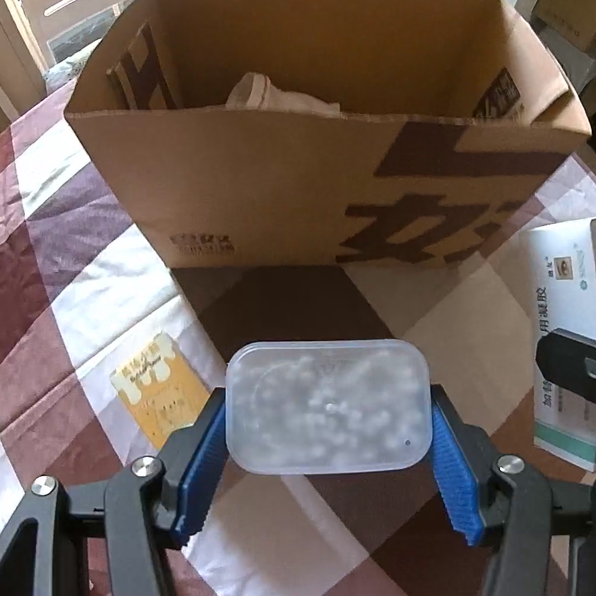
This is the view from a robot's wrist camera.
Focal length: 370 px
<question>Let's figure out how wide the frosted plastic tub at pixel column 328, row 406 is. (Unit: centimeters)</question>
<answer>3.9</answer>
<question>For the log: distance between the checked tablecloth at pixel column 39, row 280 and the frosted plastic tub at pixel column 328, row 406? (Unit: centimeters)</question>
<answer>29.0</answer>
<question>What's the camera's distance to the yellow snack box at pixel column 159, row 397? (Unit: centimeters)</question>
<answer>18.8</answer>
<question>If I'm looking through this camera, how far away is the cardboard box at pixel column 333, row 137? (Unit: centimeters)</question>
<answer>12.0</answer>
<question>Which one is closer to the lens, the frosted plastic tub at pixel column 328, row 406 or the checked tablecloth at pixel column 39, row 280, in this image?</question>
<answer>frosted plastic tub</answer>
